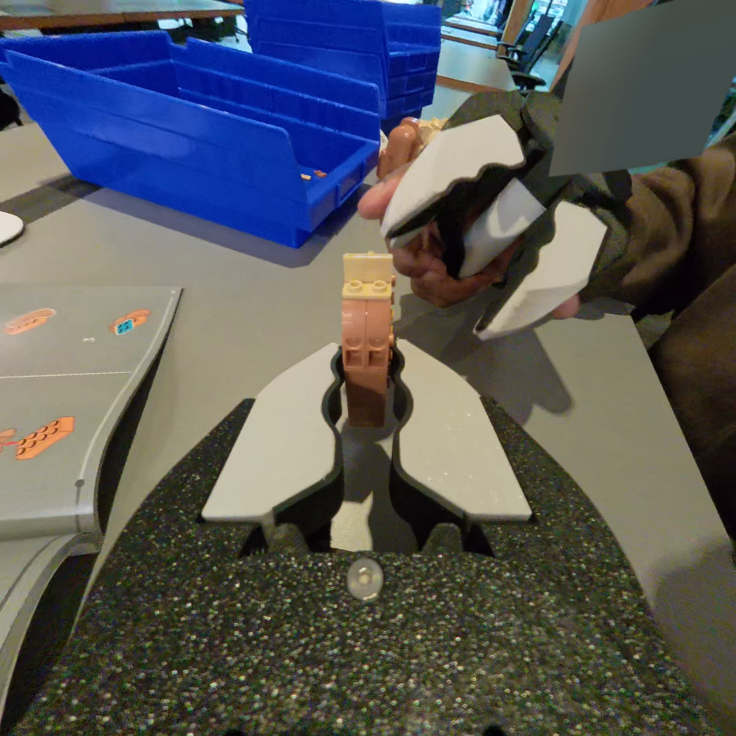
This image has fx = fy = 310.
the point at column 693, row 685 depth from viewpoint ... 139 mm
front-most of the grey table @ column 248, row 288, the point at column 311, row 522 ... the point at column 311, row 522
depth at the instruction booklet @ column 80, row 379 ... 178 mm
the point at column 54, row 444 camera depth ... 146 mm
